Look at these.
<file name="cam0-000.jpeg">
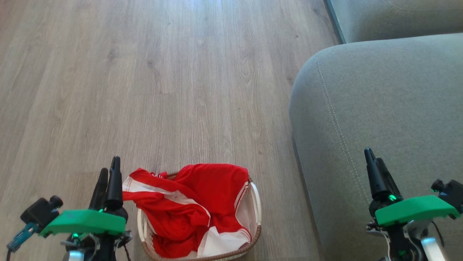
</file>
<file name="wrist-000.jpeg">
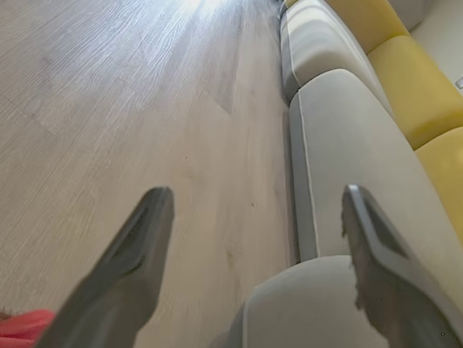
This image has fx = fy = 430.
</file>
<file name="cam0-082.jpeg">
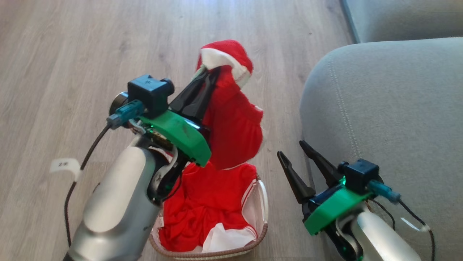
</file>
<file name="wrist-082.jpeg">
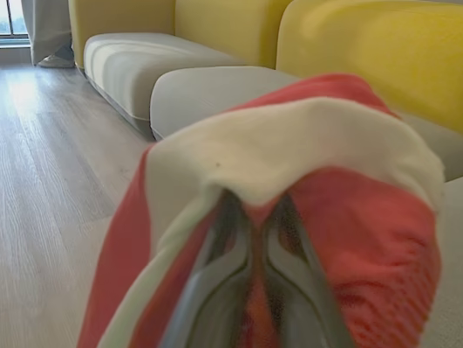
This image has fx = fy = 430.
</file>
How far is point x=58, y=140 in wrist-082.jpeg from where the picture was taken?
The depth is 193 centimeters.
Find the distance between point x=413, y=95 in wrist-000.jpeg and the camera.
Estimated at 220 centimeters.
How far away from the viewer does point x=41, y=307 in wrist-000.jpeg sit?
I'd estimate 59 centimeters.
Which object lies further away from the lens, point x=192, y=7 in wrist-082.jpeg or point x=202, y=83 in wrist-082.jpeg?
Point x=192, y=7 in wrist-082.jpeg is farther.
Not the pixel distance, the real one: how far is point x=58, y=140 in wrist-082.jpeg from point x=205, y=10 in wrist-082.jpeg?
About 115 centimeters apart.
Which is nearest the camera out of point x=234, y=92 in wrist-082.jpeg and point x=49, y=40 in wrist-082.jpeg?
Point x=234, y=92 in wrist-082.jpeg, I think.
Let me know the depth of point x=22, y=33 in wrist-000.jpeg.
Approximately 86 centimeters.
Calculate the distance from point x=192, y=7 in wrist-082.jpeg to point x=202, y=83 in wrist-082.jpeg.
Around 135 centimeters.
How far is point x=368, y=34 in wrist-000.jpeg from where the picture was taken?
Roughly 286 centimeters from the viewpoint.
